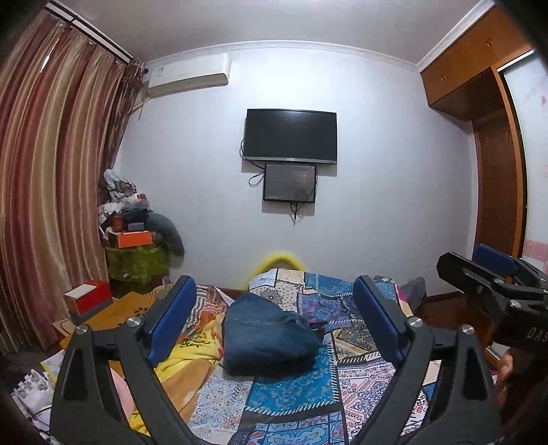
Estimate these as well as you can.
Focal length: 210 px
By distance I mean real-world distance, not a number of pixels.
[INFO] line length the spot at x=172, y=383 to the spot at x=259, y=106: 1.84m.
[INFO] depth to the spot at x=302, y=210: 1.66m.
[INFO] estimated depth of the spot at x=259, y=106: 1.60m.
